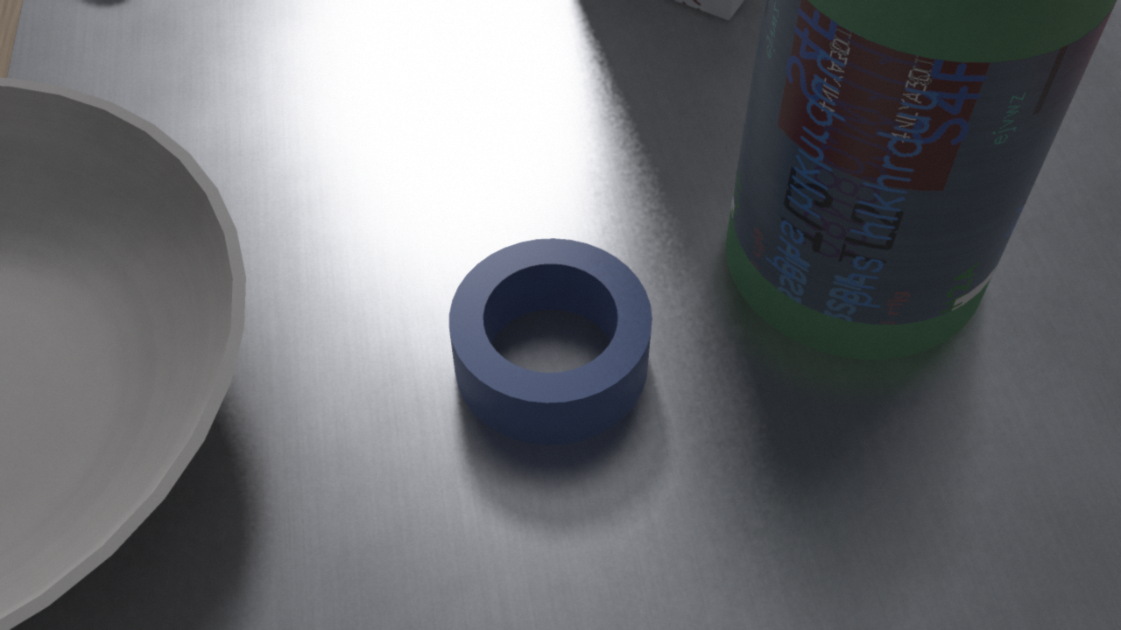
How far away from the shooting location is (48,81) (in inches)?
14.57

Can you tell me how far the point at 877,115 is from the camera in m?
0.246

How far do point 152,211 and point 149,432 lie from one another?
0.201ft

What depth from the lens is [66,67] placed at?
37.4cm

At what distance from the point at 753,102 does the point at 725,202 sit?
61 millimetres

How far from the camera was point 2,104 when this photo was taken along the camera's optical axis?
323mm

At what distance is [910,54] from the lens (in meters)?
0.232

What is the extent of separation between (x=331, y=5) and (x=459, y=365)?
154 millimetres

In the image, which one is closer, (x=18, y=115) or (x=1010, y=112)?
(x=1010, y=112)

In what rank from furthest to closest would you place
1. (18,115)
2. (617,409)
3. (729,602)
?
(18,115) > (617,409) > (729,602)

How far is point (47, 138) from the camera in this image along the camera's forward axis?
324 millimetres

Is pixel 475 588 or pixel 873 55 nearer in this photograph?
pixel 873 55

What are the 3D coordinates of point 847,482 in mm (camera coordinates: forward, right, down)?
(290, 67, 39)

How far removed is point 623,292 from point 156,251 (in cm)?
11.7

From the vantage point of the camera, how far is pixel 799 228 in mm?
284

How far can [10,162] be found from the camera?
326mm

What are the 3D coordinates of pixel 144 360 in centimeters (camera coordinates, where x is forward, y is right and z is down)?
(30.1, -10.0, 1.1)

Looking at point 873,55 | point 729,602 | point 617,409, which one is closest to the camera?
point 873,55

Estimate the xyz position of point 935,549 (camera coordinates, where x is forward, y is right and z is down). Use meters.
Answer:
(0.280, 0.084, 0.053)

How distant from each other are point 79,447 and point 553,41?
182mm

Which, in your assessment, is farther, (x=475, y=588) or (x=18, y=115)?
(x=18, y=115)

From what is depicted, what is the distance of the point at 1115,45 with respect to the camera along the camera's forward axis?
14.86 inches
